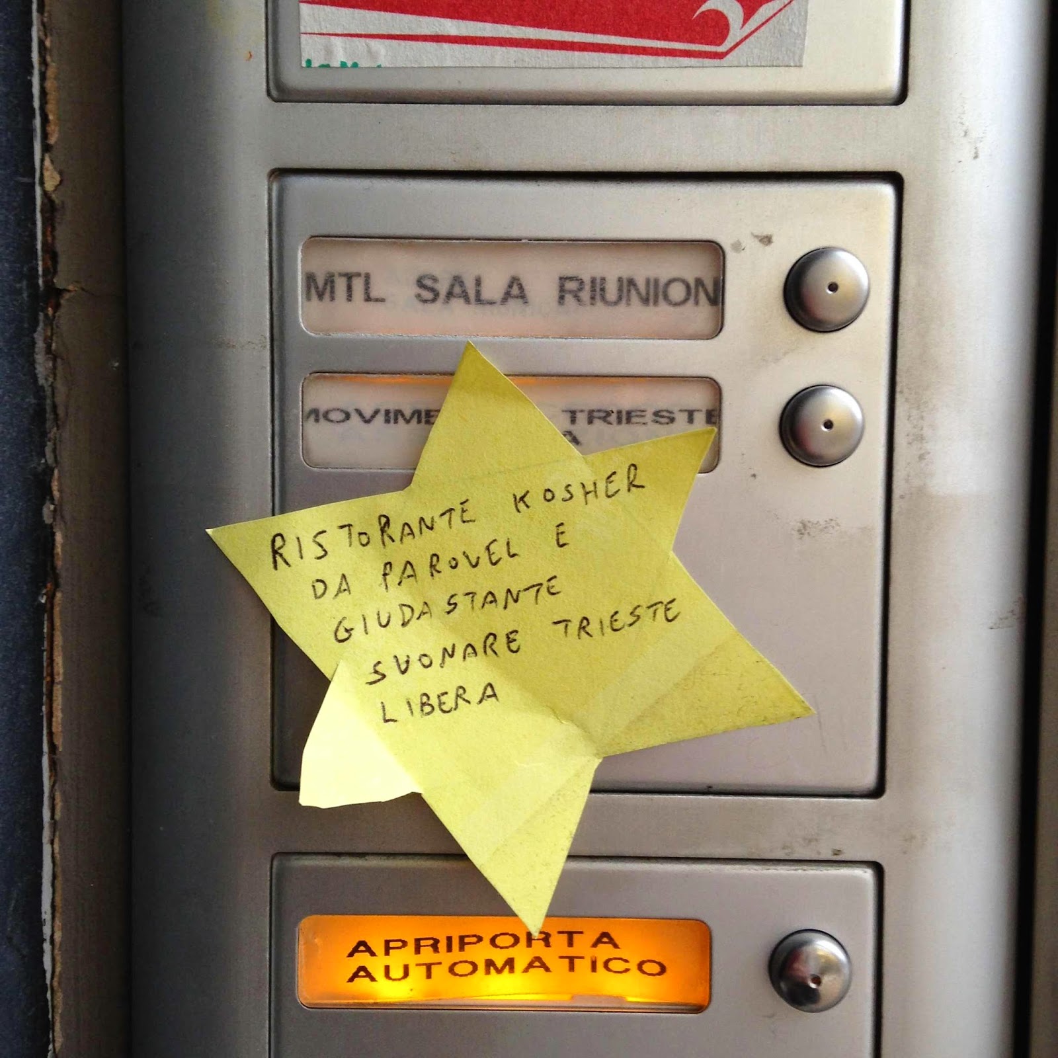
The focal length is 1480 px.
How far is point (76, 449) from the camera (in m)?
0.22
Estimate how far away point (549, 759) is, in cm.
21.1
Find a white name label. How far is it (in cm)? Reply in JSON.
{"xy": [513, 289], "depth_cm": 21.3}
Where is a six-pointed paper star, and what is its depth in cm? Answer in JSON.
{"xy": [502, 629], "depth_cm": 21.2}
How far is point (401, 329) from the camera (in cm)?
21.3
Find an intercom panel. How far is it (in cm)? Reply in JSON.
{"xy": [624, 377], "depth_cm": 21.2}
